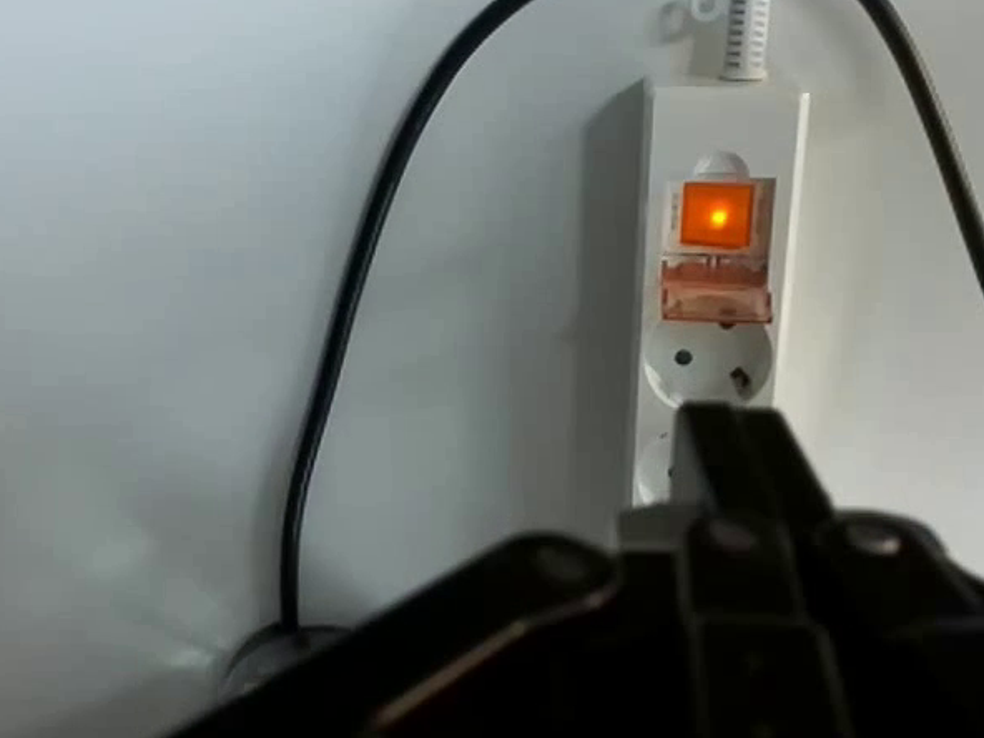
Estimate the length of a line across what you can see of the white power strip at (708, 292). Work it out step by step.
Real span ~ 4.6 cm
Edge pixels: (638, 290), (788, 296)
Apparent span = sqrt((788 - 638)**2 + (296 - 290)**2) = 150 px
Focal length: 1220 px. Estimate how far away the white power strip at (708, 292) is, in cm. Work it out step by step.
Depth = focal length * real span / apparent span = 1220 * 4.6 / 150 = 37.4 cm
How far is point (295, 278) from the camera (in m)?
0.440
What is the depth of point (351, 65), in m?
0.413
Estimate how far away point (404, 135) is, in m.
0.414
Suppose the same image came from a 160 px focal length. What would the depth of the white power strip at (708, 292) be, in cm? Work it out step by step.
Depth = focal length * real span / apparent span = 160 * 4.6 / 150 = 4.9 cm
